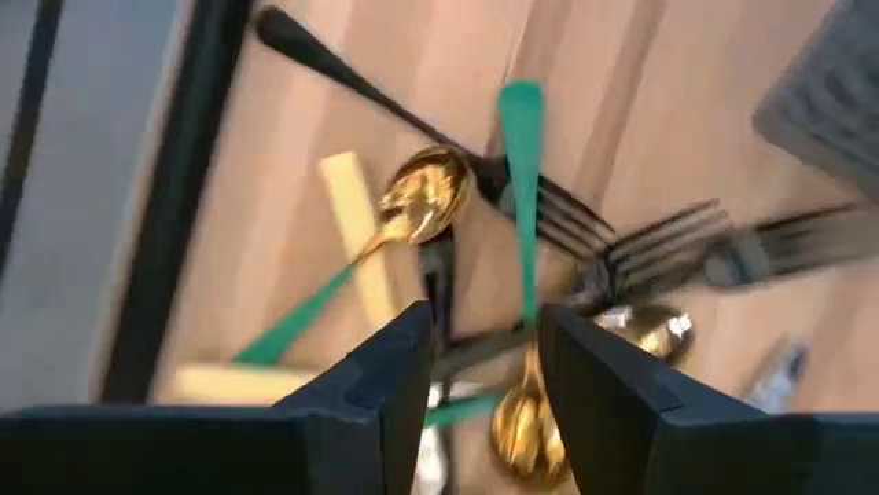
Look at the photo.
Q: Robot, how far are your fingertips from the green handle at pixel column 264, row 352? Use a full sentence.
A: From the fingertips, the distance to the green handle at pixel column 264, row 352 comes to 18 centimetres.
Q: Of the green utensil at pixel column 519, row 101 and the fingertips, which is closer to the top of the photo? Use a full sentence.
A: The green utensil at pixel column 519, row 101 is nearer the top of the photo than the fingertips.
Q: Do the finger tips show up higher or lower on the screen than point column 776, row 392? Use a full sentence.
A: In the camera image, the finger tips appear higher than point column 776, row 392.
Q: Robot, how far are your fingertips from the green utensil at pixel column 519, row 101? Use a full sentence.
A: From the fingertips, the distance to the green utensil at pixel column 519, row 101 comes to 14 centimetres.
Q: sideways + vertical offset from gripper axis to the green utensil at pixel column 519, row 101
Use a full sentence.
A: The alignment correction needed for the green utensil at pixel column 519, row 101 in the gripper frame is 3 centimetres right and 5 centimetres up.
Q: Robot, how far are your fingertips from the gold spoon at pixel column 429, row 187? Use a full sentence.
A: From the fingertips, the distance to the gold spoon at pixel column 429, row 187 comes to 11 centimetres.
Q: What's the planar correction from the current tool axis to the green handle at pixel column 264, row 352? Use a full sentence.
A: In the gripper's frame, pointing the fingers straight at the green handle at pixel column 264, row 352 calls for a shift of 11 centimetres left and 8 centimetres down.
